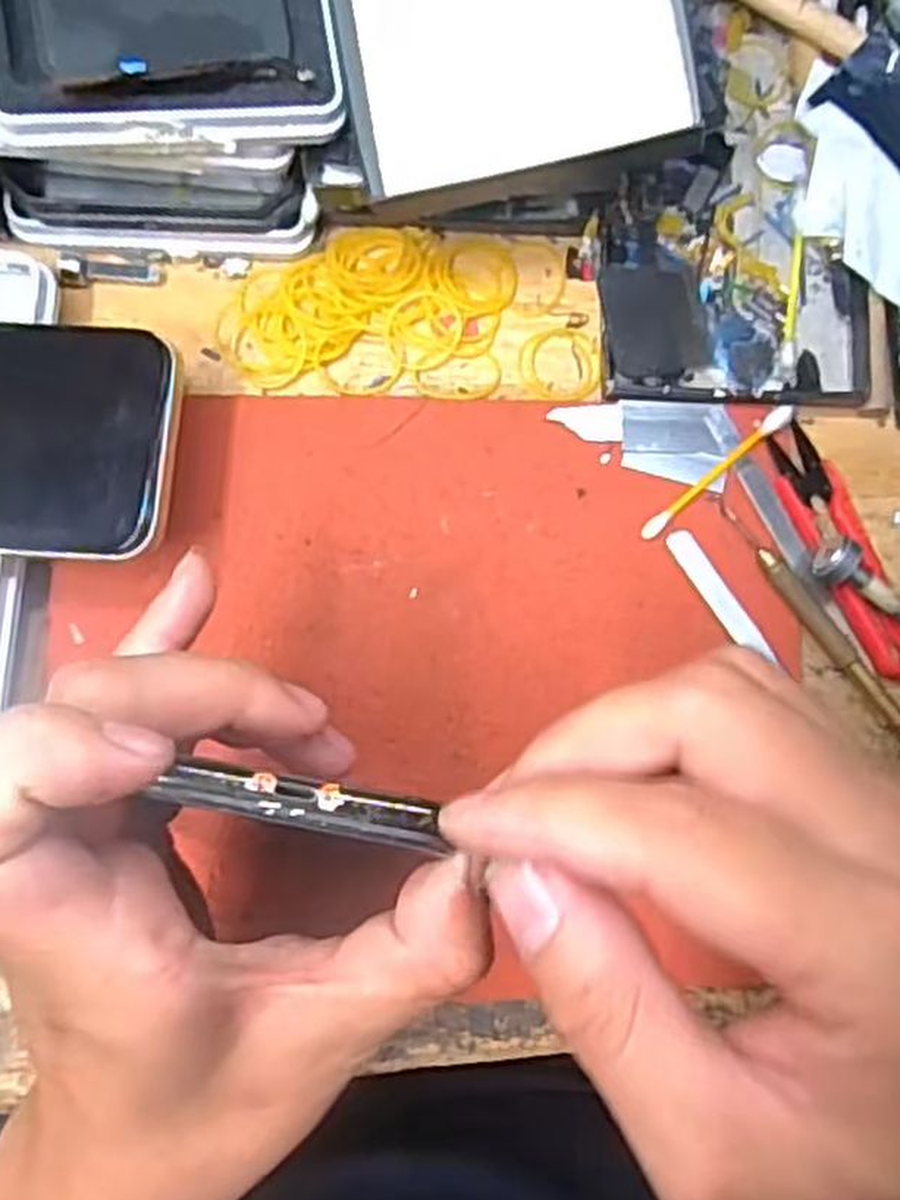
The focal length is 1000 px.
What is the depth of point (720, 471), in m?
0.358
